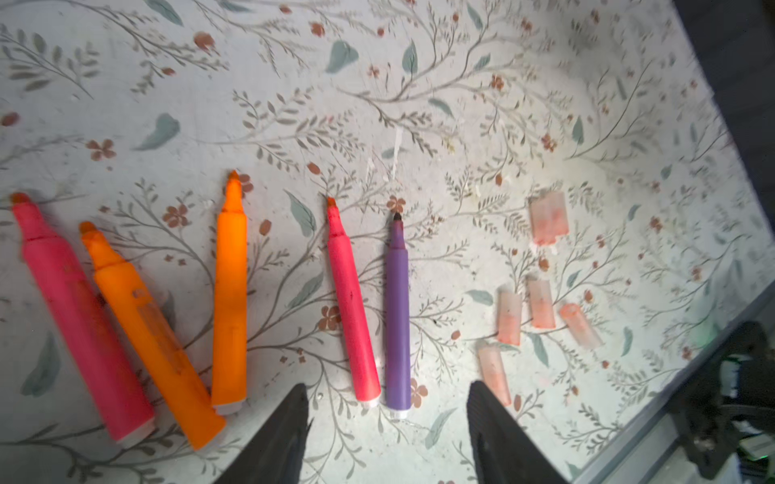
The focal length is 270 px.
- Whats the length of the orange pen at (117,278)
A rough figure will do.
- I make the orange pen at (117,278) about 119 millimeters.
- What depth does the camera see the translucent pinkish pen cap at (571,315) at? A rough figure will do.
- About 227 millimeters from the camera.
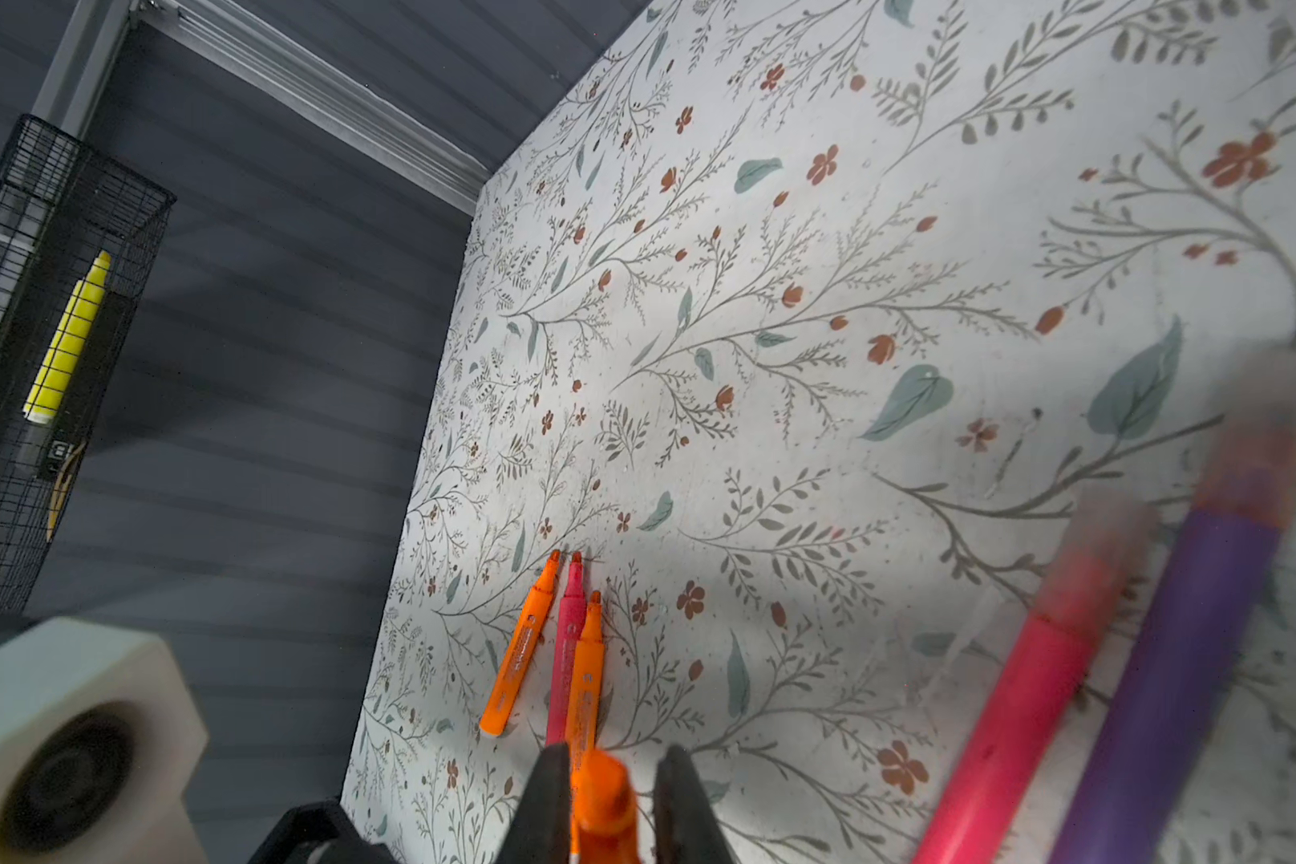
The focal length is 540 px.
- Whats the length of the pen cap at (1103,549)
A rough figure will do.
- I make the pen cap at (1103,549) about 38 millimeters.
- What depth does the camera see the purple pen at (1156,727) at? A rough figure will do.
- About 122 millimeters from the camera.
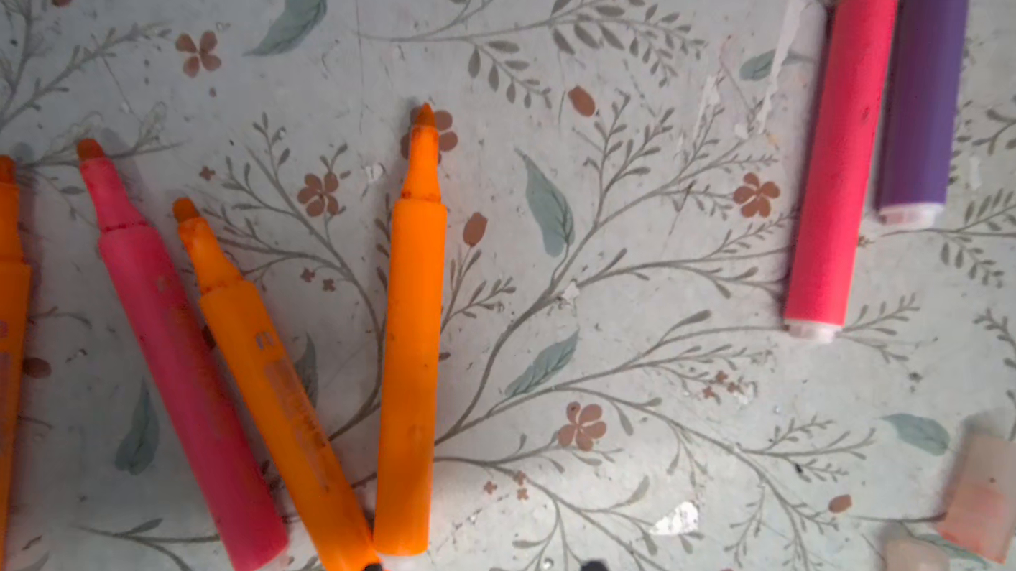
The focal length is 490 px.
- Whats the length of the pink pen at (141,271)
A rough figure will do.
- I make the pink pen at (141,271) about 117 millimeters.
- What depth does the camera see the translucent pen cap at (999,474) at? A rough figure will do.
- About 154 millimeters from the camera.
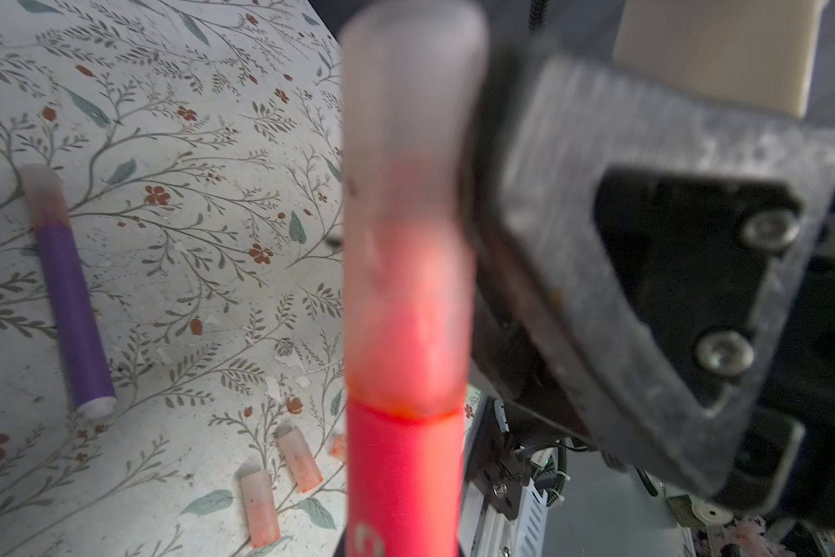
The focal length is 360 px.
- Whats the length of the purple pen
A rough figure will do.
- I make the purple pen about 138 millimeters.
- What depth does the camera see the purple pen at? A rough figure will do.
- About 174 millimeters from the camera.
